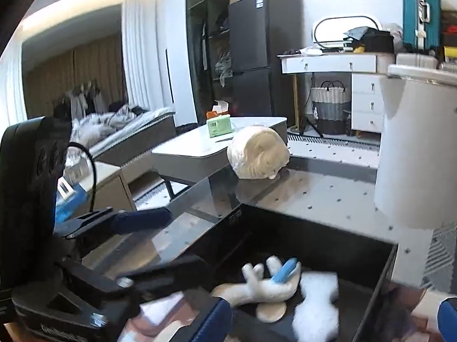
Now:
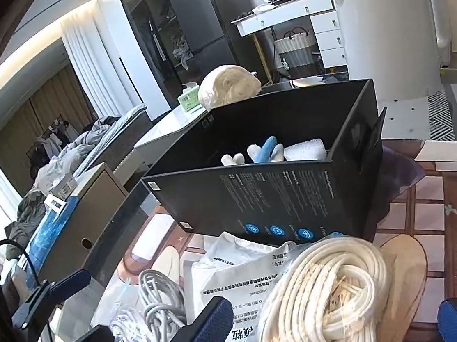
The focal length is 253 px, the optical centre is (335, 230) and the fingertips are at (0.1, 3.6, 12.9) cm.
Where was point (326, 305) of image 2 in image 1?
out of view
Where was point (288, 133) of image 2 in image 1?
[308, 257]
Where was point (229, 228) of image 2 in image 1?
[241, 339]
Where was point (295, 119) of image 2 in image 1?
[318, 247]
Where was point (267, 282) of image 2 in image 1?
out of view
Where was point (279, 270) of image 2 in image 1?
out of view
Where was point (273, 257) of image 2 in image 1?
out of view
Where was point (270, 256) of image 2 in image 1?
out of view
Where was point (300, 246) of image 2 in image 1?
out of view
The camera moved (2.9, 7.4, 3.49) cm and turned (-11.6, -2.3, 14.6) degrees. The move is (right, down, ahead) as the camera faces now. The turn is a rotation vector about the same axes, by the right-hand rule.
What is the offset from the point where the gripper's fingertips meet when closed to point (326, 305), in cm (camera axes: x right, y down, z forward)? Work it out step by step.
In image 1: out of view, so can't triangulate
Depth by eye ≈ 11.3 cm
Right of the camera = (x - centre x) × depth / focal length = (326 - 335) × 11.3 / 253 = -0.4 cm
Down from the camera = (y - centre y) × depth / focal length = (305 - 230) × 11.3 / 253 = 3.3 cm
Offset = (right, down, depth) - fingertips = (-0.4, 3.3, 11.3) - (0.1, 3.6, 12.9) = (-0.5, -0.3, -1.6) cm
If I closed now, would that point be between the fingertips? yes
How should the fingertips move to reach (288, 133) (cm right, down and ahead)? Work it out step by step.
In image 1: (308, 257)
Lens distortion: too large to triangulate
Depth by eye ≈ 23.0 cm
Right of the camera ≈ -4.6 cm
Down from the camera ≈ -9.4 cm
Offset = (right, down, depth) - fingertips = (-4.6, -9.4, 23.0) - (0.1, 3.6, 12.9) = (-4.7, -13.0, 10.1) cm
If I closed now, would that point be between the fingertips? no
